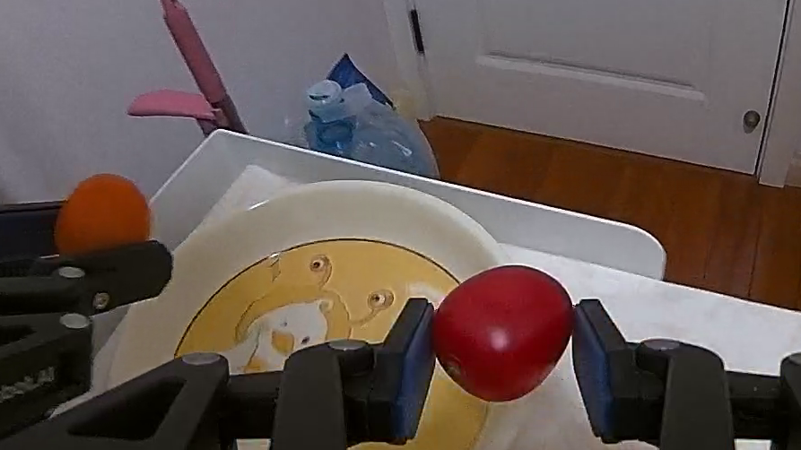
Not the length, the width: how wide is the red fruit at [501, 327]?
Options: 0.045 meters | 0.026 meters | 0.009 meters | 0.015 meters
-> 0.026 meters
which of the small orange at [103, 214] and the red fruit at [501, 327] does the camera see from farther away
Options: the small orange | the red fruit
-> the small orange
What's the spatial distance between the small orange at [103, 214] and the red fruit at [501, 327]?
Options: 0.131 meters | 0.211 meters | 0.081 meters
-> 0.131 meters
